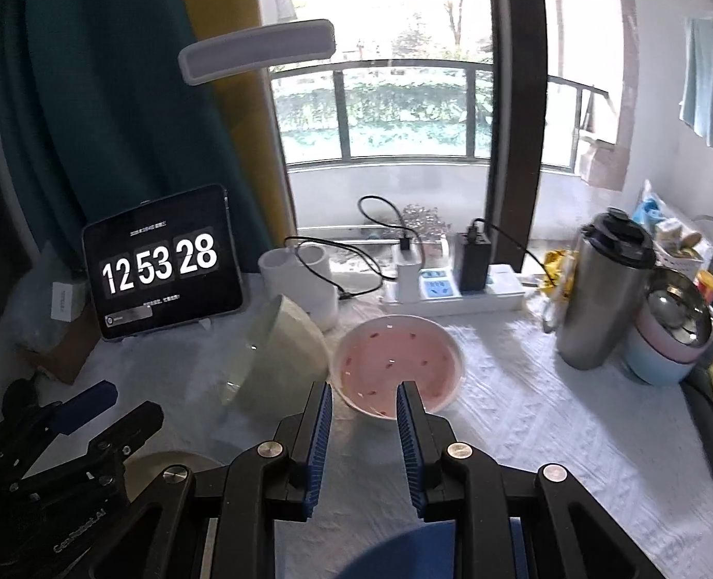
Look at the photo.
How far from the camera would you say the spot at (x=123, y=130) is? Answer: 31.6 cm
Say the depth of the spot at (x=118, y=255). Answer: 36.1 cm
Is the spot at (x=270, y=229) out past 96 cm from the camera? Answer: No
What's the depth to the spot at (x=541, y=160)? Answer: 40.7 cm
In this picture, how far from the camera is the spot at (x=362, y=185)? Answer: 180.5 cm
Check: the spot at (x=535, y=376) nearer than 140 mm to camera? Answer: No
